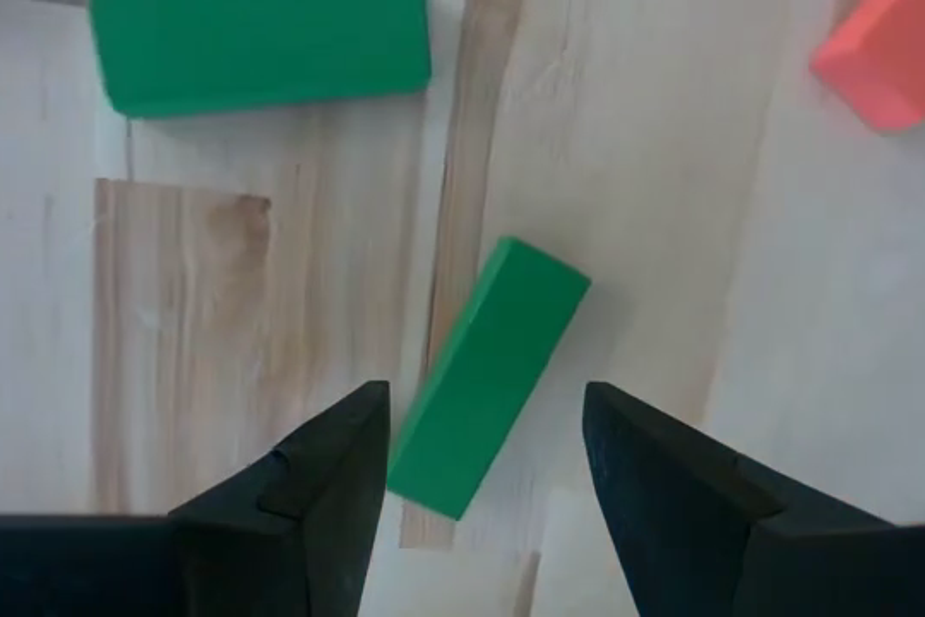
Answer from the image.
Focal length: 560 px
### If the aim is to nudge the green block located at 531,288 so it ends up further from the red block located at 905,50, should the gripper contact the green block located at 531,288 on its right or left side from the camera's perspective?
right

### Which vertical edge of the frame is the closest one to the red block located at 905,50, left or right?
right

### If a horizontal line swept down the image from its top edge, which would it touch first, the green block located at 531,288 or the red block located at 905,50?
the red block

